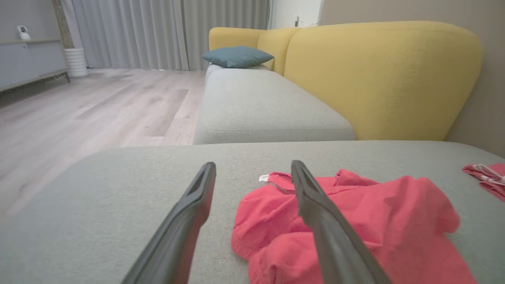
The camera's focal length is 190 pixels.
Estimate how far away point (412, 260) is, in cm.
16.6
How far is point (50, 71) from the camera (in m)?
2.001
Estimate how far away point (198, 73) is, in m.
3.172
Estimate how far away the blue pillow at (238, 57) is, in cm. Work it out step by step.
Real size ≈ 65.0 cm
Endpoints: (202, 57), (274, 57)
Apparent size = 274 - 202 = 72 px
Distance from the camera = focal length * real size / apparent size = 190 * 65.0 / 72 = 171.5 cm
